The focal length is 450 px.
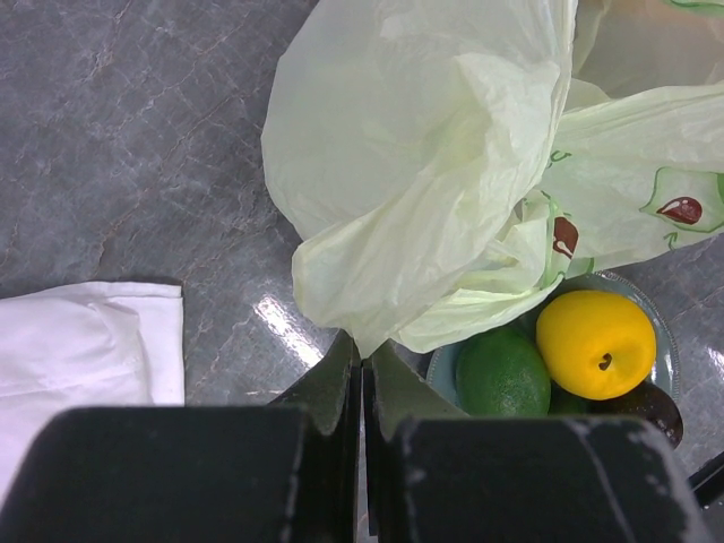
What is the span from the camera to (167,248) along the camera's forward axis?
32.7 cm

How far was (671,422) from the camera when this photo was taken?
322 mm

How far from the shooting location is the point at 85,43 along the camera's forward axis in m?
0.301

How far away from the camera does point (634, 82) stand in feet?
1.050

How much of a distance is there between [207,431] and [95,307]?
32.9 centimetres

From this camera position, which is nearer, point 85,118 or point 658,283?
point 85,118

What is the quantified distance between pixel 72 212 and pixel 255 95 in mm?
156

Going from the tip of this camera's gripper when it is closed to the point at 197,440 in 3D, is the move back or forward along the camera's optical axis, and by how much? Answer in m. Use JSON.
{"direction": "back", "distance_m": 0.117}

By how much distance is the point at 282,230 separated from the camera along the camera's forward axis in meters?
0.335

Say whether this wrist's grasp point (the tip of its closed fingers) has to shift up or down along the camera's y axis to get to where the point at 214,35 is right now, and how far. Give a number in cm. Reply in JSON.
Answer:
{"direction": "up", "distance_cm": 18.6}

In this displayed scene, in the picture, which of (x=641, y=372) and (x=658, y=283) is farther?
(x=658, y=283)

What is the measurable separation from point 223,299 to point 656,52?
36.7cm

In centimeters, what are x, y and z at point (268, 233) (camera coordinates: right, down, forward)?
(-7.5, -3.0, 33.4)

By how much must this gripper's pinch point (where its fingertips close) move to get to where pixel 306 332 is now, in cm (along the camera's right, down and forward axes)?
(-4.7, 2.8, 20.0)

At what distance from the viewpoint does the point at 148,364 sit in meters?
0.329

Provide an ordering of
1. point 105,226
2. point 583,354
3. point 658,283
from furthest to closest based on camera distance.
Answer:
point 658,283
point 105,226
point 583,354

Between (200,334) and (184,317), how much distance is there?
0.018m

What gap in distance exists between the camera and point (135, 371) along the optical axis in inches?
12.36

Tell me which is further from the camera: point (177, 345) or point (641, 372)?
point (177, 345)

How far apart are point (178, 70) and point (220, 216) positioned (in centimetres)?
10.5

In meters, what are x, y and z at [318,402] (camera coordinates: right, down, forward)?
(-0.009, 0.024, 0.082)

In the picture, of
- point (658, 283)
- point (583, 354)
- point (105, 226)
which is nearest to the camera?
point (583, 354)

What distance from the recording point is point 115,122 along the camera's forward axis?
31.0 centimetres

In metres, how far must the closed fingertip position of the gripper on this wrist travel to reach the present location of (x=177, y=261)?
0.230

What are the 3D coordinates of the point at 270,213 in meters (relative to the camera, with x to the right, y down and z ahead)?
(-0.073, -0.045, 0.332)

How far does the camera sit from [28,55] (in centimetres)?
29.8

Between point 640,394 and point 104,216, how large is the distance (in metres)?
0.417
